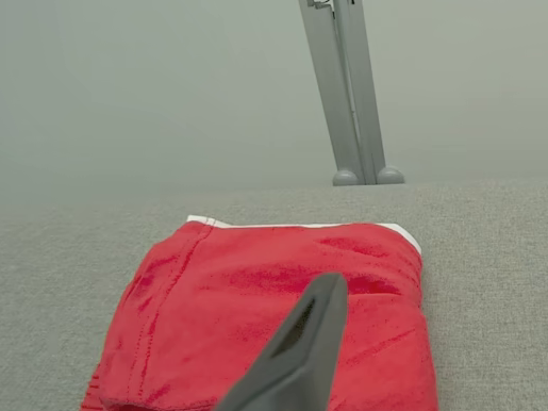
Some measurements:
Of the two, the spot at pixel column 399, row 409 and the spot at pixel column 161, row 48, the farther is the spot at pixel column 161, row 48.
Of the spot at pixel column 401, row 149 and the spot at pixel column 147, row 388, the more remote from the camera is the spot at pixel column 401, row 149.
A string stretched from the spot at pixel column 270, row 42 to the spot at pixel column 147, row 388 would measure 57.6 cm.
